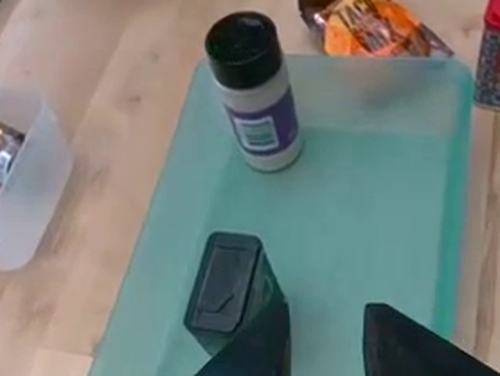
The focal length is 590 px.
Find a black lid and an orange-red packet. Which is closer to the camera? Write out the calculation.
Black lid: at (245, 51), depth ≈ 33.9 cm
Orange-red packet: at (360, 22), depth ≈ 46.2 cm
Compare the depths: 33.9 < 46.2
Closer: black lid
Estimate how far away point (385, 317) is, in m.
0.097
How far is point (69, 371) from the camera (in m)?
0.389
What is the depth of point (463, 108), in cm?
37.8
